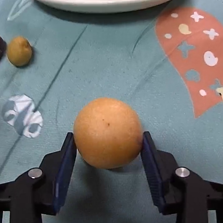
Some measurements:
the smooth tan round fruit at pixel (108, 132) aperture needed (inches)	1.6
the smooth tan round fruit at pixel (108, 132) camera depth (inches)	3.9
